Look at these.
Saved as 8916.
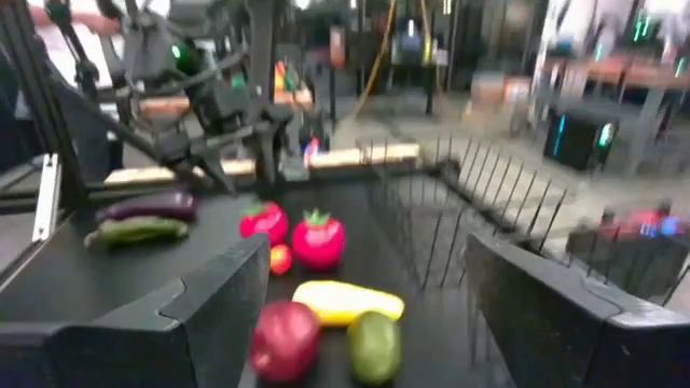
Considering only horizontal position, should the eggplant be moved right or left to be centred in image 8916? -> right
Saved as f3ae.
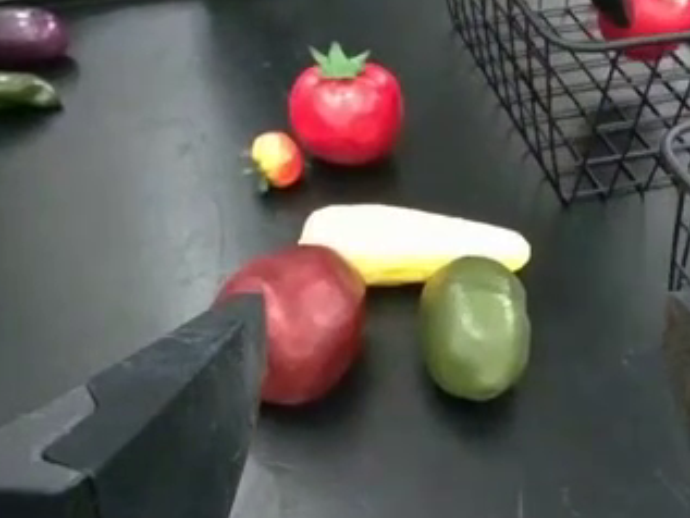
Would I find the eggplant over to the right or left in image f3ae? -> left
